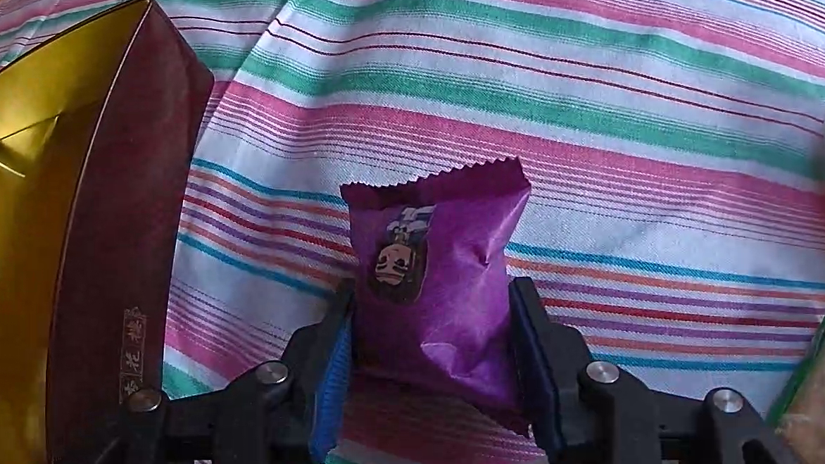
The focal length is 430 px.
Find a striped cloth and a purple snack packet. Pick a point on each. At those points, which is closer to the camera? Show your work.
Striped cloth: pixel (657, 57), depth: about 15.8 cm
Purple snack packet: pixel (430, 238), depth: about 9.0 cm
Depths: 9.0 < 15.8
Closer to the camera: purple snack packet
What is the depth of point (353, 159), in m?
0.149
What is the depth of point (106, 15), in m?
0.140
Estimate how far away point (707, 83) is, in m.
0.151
